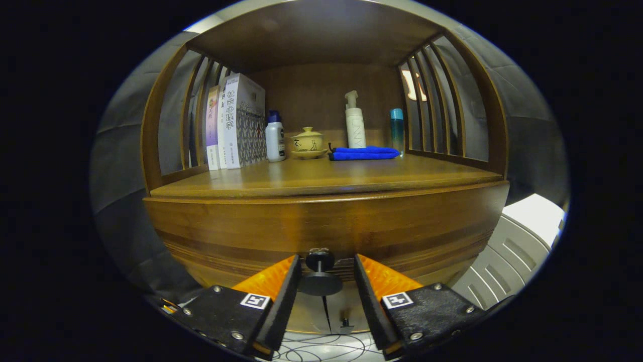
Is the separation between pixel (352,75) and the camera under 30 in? yep
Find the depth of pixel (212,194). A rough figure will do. 6 in
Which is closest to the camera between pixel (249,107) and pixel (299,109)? pixel (249,107)
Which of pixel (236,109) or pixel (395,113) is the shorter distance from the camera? pixel (236,109)
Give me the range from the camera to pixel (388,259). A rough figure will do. 6 in
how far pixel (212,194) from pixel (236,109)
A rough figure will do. 9 in
